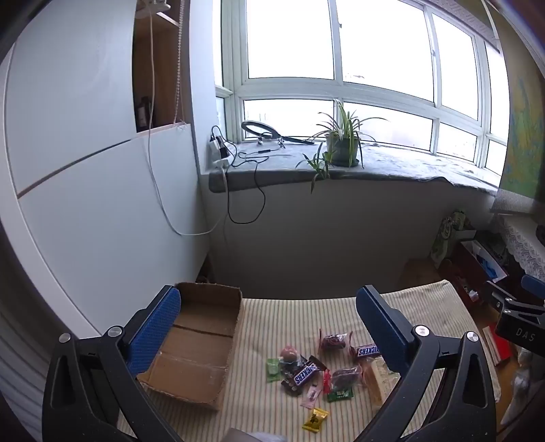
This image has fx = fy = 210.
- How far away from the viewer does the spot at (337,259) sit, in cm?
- around 87.6 cm
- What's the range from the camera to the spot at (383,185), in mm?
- around 696 mm
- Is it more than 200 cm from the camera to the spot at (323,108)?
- nope
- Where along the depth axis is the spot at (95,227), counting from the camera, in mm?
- around 271 mm
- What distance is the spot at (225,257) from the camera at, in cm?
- around 90.5 cm
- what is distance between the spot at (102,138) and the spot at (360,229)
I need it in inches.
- around 34.5 in
